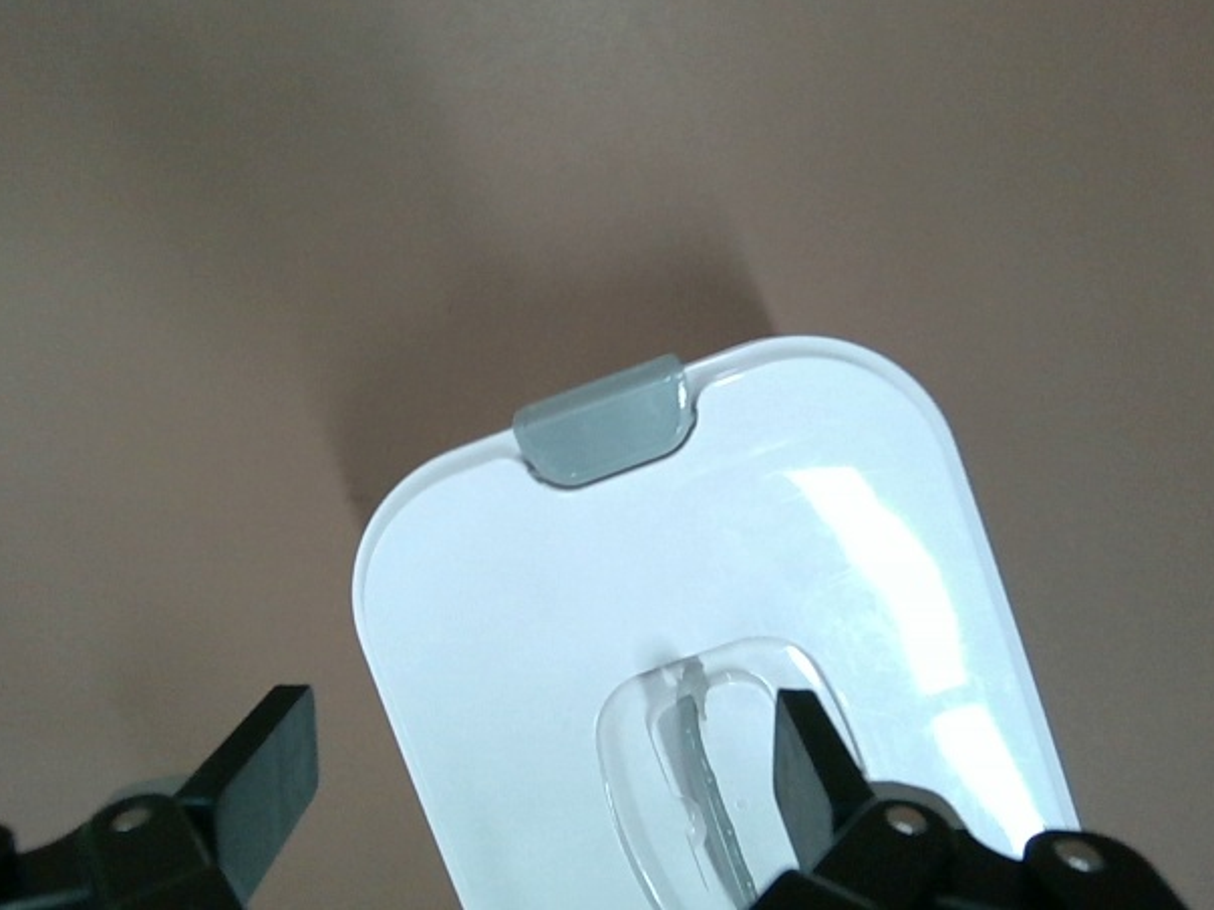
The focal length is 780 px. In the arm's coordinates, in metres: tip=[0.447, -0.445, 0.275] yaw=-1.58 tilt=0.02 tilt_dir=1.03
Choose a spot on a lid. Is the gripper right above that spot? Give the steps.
Lid: at (528, 609)
Spot straight below the gripper: (572, 577)
Error right in the image ≈ -0.017 m
Error up in the image ≈ -0.012 m
Image right, in the arm's axes = (cos(yaw), sin(yaw)) = (cos(-1.58), sin(-1.58)) = (-0.009, -1.000)
Image up, in the arm's axes = (-sin(yaw), cos(yaw)) = (1.000, -0.009)
Move = error right × image right + error up × image up = -0.017 × (-0.009, -1.000) + (-0.012) × (1.000, -0.009) = (-0.012, 0.017) m
New position = tip + move = (0.447, -0.445) + (-0.012, 0.017) = (0.435, -0.428) m
Distance to move = √((-0.012)² + 0.017²) = 0.021 m
Lined up (within 0.02 m)? 0.021 ≥ 0.02, so no
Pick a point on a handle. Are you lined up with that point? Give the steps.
Handle: at (699, 749)
Spot straight below the gripper: (572, 577)
Error right in the image ≈ 0.047 m
Error up in the image ≈ -0.068 m
Image right, in the arm's axes = (cos(yaw), sin(yaw)) = (cos(-1.58), sin(-1.58)) = (-0.009, -1.000)
Image up, in the arm's axes = (-sin(yaw), cos(yaw)) = (1.000, -0.009)
Move = error right × image right + error up × image up = 0.047 × (-0.009, -1.000) + (-0.068) × (1.000, -0.009) = (-0.068, -0.046) m
New position = tip + move = (0.447, -0.445) + (-0.068, -0.046) = (0.379, -0.491) m
Distance to move = √((-0.068)² + (-0.046)²) = 0.082 m
Lined up (within 0.02 m)? 0.082 ≥ 0.02, so no
